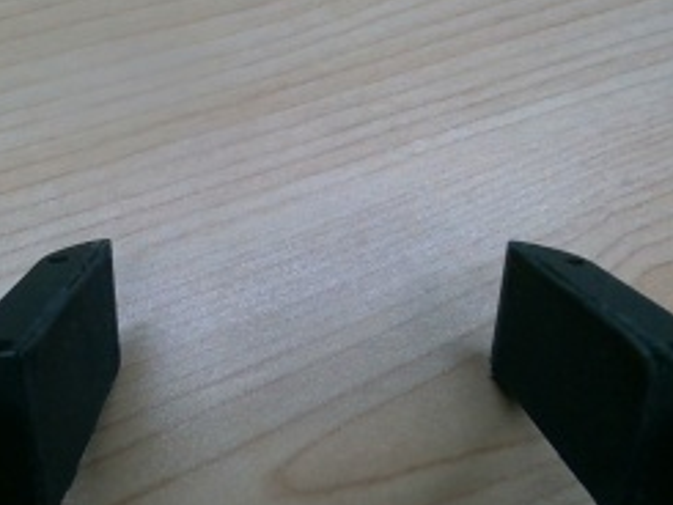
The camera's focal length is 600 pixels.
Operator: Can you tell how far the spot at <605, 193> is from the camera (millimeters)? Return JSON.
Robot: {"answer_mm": 136}
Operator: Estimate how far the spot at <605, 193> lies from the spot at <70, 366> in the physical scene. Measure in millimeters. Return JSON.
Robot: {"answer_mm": 114}
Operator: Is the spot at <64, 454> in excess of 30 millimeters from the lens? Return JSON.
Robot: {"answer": true}
